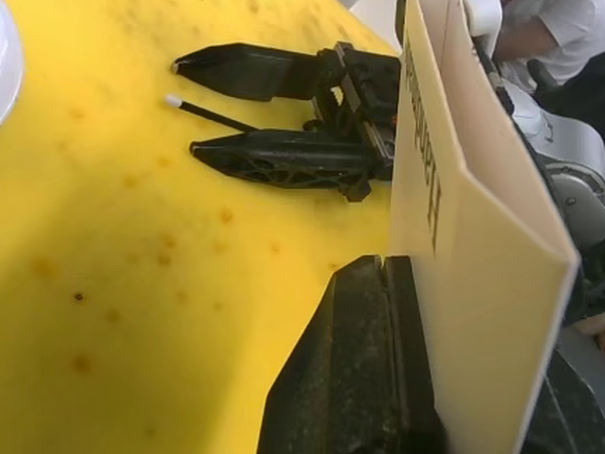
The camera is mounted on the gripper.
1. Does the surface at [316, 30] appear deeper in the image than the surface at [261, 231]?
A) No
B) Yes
B) Yes
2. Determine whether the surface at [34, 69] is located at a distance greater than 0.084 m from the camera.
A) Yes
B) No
A) Yes
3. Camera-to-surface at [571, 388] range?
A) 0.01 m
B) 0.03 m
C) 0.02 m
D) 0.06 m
D) 0.06 m
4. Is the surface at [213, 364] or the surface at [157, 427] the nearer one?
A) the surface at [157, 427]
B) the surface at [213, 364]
A) the surface at [157, 427]
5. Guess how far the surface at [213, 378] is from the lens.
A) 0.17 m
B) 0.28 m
A) 0.17 m
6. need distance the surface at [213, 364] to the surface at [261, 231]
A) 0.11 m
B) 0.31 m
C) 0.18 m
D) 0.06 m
D) 0.06 m
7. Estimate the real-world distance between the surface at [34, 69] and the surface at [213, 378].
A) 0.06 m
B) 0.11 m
B) 0.11 m
